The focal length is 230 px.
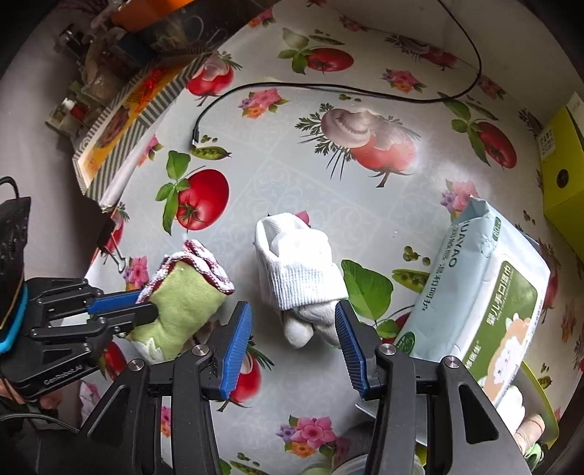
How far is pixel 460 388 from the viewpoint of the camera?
0.051m

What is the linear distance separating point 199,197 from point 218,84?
169mm

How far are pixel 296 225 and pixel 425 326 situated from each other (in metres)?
0.111

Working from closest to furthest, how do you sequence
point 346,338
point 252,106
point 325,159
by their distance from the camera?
point 346,338 → point 325,159 → point 252,106

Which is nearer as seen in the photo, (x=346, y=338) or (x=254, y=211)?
(x=346, y=338)

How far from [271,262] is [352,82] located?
0.238 metres

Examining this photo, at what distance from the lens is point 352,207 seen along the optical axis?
0.593ft

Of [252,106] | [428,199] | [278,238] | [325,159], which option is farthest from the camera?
[252,106]

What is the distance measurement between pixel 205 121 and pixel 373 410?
1.117 feet

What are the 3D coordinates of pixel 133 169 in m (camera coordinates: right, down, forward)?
(-0.247, -0.123, 0.272)

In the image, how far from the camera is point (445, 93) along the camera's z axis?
0.608ft

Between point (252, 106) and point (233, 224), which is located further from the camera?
point (252, 106)

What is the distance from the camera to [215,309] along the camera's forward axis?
156 millimetres

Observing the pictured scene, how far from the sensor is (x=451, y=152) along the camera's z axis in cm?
17.1

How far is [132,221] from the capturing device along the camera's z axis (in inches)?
9.18

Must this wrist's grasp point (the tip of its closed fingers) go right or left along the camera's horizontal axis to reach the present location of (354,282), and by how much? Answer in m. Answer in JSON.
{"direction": "right", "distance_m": 0.048}

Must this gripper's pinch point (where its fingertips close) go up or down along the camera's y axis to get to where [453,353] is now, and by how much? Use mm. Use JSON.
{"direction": "down", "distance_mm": 20}

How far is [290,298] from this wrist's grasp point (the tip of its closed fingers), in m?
0.008

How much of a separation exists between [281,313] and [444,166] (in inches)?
7.86

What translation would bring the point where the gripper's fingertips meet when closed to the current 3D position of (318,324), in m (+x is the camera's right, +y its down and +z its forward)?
(0.016, 0.013, 0.009)

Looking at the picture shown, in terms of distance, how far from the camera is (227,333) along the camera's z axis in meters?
0.091

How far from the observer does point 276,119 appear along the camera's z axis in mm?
215

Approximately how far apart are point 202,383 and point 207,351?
0.015 m

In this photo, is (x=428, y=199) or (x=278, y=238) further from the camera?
(x=428, y=199)

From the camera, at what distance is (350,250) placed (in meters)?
0.175

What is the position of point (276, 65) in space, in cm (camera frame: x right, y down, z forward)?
(-2.1, -25.1, 23.3)

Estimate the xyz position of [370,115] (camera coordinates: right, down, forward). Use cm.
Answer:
(8.2, -14.0, 19.6)
